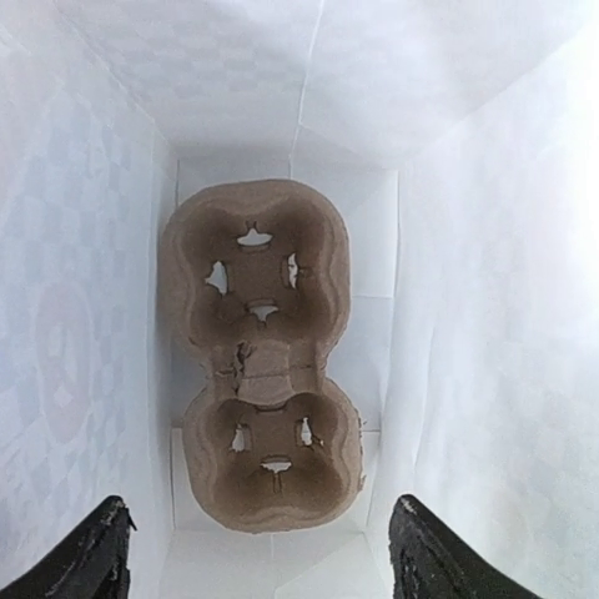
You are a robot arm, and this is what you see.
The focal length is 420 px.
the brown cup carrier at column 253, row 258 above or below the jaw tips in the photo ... Above.
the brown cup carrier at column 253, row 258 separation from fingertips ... 20.2 cm.
